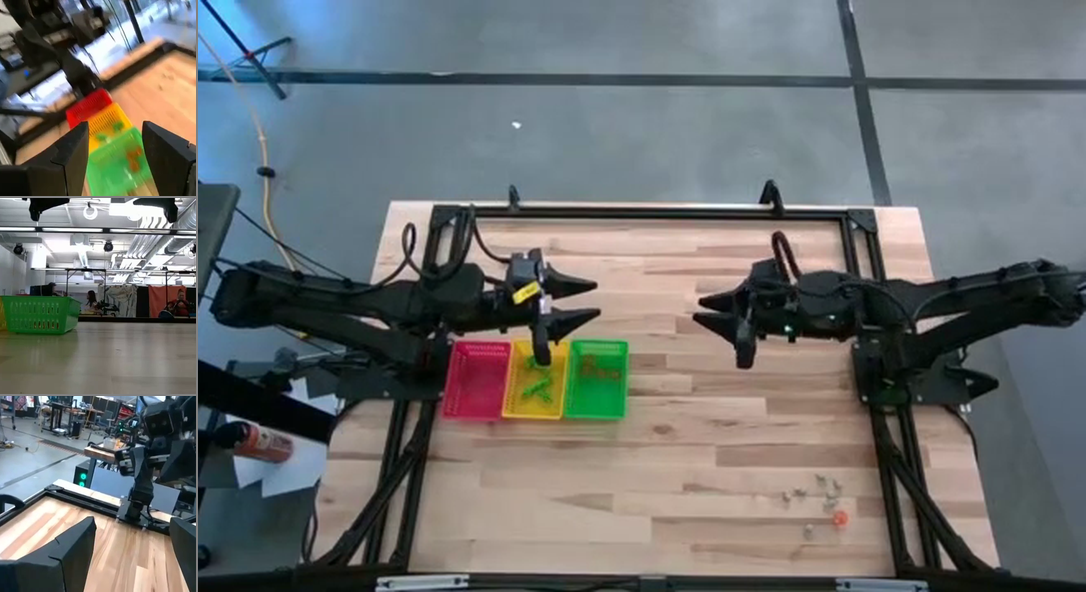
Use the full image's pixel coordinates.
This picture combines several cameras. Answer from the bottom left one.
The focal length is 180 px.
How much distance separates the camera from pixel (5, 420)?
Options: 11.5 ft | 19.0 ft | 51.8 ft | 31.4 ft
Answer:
19.0 ft
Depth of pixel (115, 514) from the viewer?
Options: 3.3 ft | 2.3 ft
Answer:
2.3 ft
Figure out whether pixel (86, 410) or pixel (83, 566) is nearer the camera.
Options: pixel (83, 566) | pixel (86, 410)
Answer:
pixel (83, 566)
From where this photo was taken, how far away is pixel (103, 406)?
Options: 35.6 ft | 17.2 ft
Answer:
17.2 ft
